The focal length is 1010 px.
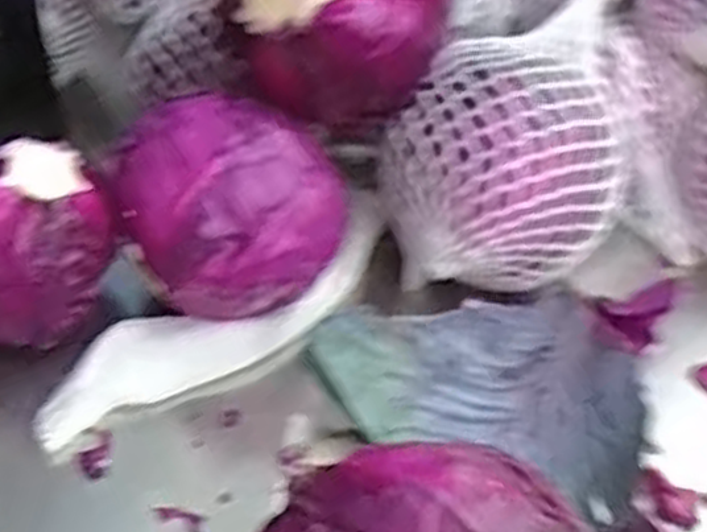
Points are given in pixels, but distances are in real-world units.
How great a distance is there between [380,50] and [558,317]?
0.552 feet

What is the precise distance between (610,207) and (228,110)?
22.0cm

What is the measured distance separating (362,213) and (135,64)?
0.602 ft

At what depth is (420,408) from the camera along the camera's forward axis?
53.2 centimetres

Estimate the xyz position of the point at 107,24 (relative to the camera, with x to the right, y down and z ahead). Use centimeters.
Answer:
(-17.7, -17.3, 71.9)

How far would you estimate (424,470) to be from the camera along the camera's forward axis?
0.363 metres

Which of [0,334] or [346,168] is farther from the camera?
[346,168]

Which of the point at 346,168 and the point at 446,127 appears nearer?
the point at 446,127

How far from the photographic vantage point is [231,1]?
541mm

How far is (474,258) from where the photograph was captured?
0.558m

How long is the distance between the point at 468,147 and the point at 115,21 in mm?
308

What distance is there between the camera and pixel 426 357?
0.541 meters

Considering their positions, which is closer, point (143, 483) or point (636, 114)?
point (143, 483)

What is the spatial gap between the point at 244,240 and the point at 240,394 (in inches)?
4.40

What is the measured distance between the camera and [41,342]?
558 mm

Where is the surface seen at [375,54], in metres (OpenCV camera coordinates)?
(0.011, -0.108, 0.522)

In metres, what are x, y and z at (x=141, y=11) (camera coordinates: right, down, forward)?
(-0.146, -0.175, 0.690)

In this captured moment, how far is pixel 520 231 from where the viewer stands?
55.2 cm

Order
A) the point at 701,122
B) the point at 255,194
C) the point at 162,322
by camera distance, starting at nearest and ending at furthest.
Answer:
the point at 255,194, the point at 162,322, the point at 701,122

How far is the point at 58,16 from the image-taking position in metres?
0.717

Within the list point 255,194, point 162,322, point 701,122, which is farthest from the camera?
point 701,122

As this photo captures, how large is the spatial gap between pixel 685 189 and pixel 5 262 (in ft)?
1.326

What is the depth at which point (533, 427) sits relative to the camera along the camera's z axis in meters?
0.547
